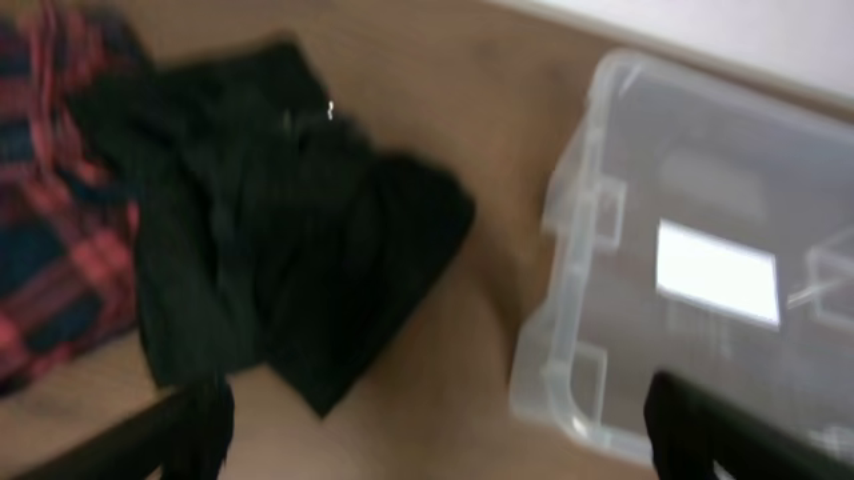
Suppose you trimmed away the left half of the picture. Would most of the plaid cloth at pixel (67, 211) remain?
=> no
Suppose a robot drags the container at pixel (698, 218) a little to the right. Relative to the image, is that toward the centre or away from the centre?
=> away from the centre
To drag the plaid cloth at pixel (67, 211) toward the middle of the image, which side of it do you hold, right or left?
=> right
